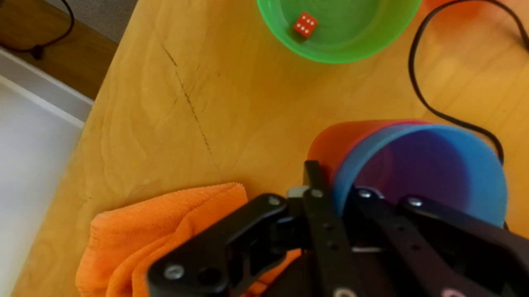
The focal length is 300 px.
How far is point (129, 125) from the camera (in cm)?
29.0
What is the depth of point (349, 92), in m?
0.27
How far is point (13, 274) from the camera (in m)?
0.47
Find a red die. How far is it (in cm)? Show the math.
Location: (306, 24)
Edges: (300, 33), (311, 16)
Size in the image = √((311 − 300)² + (33 − 16)²) = 20 px
Real size ≈ 1.6 cm
Distance from the camera = focal length × real size / size in the image = 300 × 1.6 / 20 = 24.0 cm
